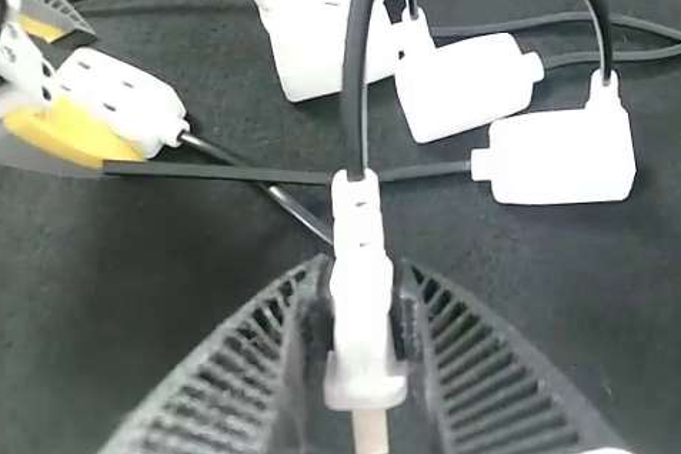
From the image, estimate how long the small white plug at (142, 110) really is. Around 0.056m
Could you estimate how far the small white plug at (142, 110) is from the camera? Around 0.257m
